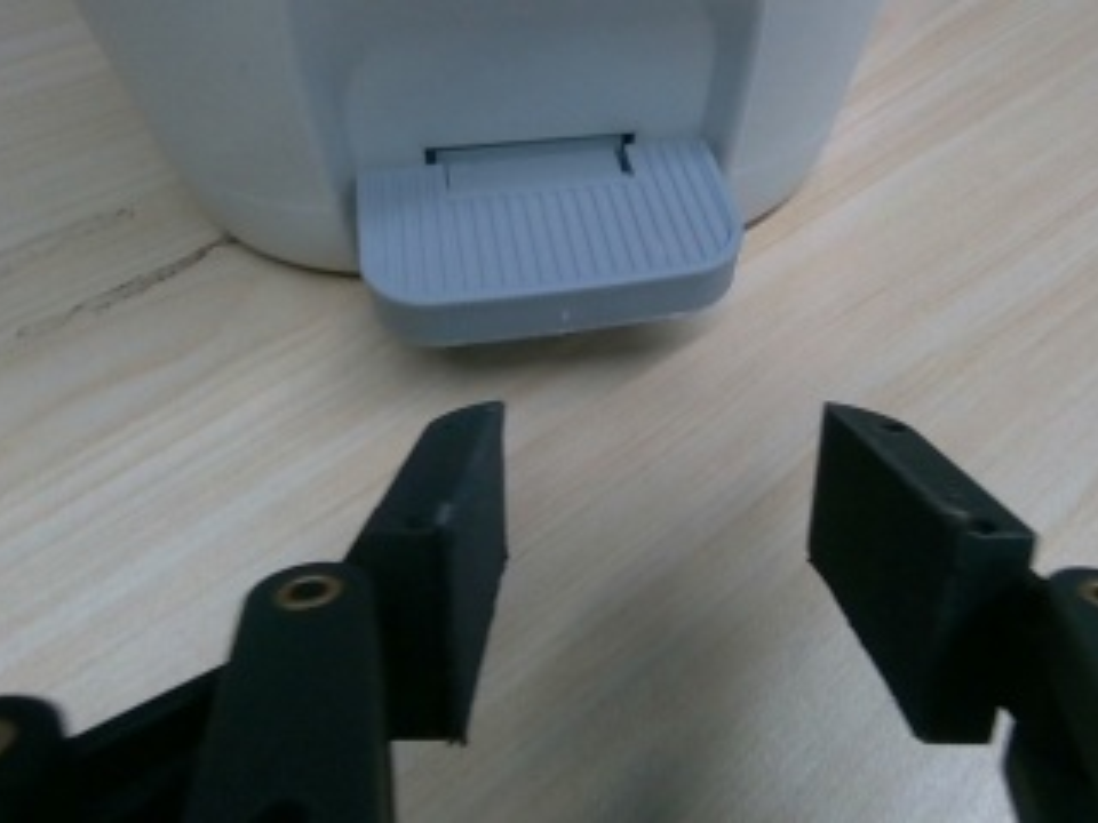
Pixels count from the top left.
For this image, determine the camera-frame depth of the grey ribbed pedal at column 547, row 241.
Its depth is about 13.0 centimetres.
